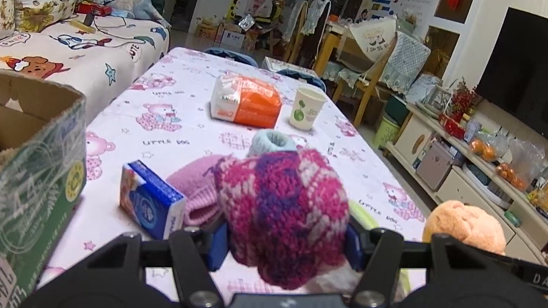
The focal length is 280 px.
Say which is more distant from the camera: the blue carton @ (148,198) or the orange pack @ (242,99). orange pack
How much length does the orange pack @ (242,99) have? Answer in inches. No need to be exact. Number only. 5
Tell me the width of the orange pack @ (242,99) in the real world. Answer in inches. No need to be exact. Number only. 3
Before I do anything, I need to know how wide the paper cup @ (309,101) is. Answer in inches. No need to be exact. Number only. 2
Can you tell how far the paper cup @ (309,101) is from the camera? Answer in inches. No need to be exact. Number only. 22
